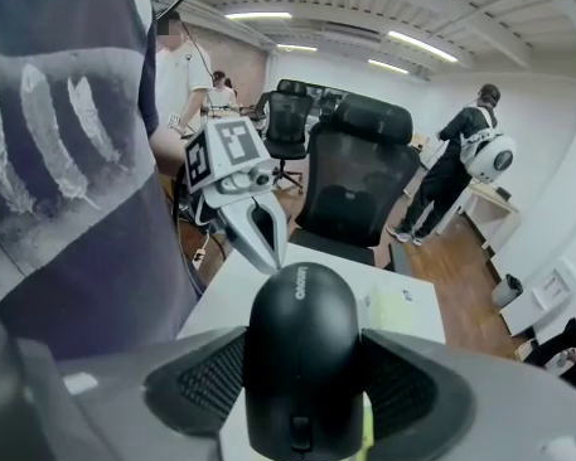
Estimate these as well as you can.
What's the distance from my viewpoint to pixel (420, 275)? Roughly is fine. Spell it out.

five feet

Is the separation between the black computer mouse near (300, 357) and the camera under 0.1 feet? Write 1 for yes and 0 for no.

0

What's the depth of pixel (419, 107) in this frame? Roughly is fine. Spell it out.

twelve feet

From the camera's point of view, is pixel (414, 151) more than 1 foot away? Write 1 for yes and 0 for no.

1

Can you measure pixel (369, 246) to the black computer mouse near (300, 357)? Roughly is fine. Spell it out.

three feet

